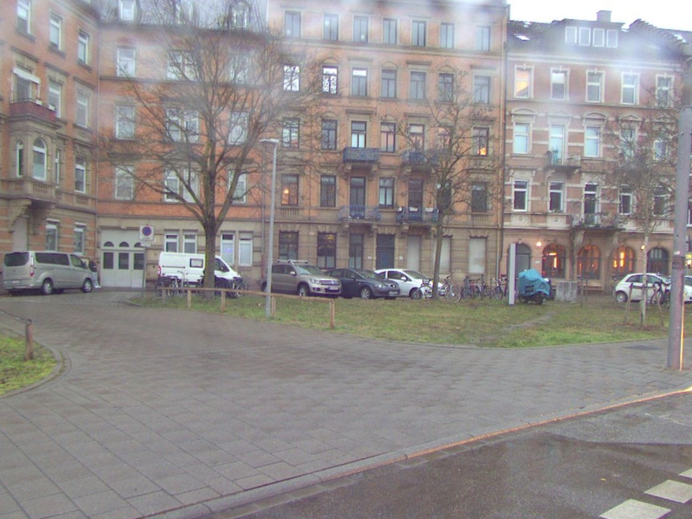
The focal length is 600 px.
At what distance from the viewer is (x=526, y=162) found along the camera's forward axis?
42012 mm

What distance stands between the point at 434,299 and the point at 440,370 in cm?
1560

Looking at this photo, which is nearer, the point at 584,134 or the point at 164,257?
the point at 164,257

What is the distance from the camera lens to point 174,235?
121 feet

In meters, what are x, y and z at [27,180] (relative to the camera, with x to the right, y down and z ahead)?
(-15.71, -3.78, 27.92)

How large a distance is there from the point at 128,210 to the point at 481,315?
24481mm

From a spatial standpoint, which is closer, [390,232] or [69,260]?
[69,260]

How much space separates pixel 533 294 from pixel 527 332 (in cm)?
1116

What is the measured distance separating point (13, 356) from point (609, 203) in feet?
139

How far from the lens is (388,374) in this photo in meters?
8.36

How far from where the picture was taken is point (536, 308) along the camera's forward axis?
22999mm

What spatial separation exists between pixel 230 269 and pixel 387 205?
11938 mm

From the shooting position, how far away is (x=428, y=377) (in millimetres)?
8370

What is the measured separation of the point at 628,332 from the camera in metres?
15.9

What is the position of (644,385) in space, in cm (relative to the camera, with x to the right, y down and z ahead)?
(421, 175, 915)

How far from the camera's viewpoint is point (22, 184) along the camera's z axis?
2813 centimetres

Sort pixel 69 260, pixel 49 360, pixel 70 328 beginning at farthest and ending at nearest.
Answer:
pixel 69 260
pixel 70 328
pixel 49 360

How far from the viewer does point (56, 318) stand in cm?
1426

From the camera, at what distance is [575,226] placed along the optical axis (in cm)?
4258

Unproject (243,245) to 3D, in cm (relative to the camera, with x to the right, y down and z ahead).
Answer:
(-656, -83, 3772)

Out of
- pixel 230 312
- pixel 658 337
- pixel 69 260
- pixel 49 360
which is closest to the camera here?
pixel 49 360

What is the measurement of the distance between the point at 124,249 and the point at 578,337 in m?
29.0

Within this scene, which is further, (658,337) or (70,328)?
(658,337)
